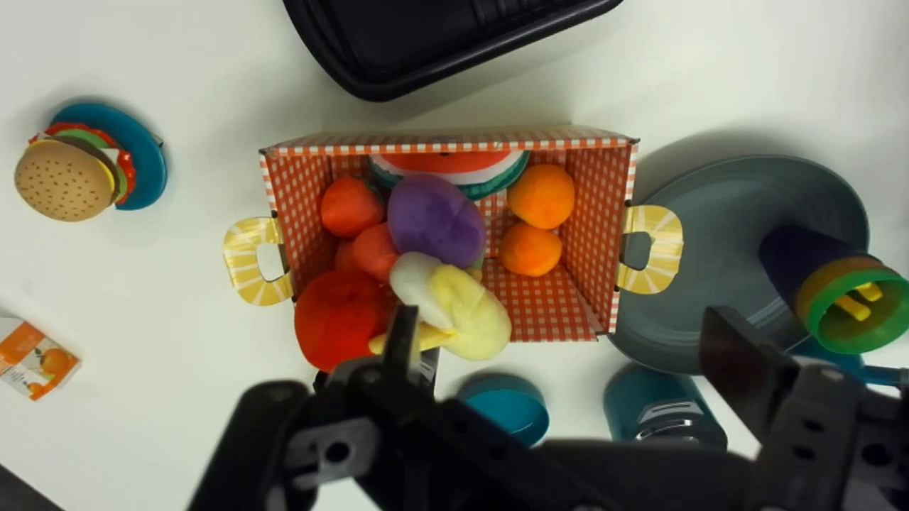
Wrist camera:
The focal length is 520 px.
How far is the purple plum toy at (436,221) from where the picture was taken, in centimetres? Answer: 37.2 cm, roughly.
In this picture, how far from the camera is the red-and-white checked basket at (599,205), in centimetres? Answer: The red-and-white checked basket at (599,205) sits about 41.6 cm away.
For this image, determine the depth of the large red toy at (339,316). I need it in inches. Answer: It's about 14.9 in away.
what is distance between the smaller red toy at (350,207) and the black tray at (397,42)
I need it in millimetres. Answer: roughly 134 mm
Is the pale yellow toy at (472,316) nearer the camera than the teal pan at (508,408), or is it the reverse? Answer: The pale yellow toy, I think.
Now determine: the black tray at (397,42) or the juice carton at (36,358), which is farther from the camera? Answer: That's the juice carton.
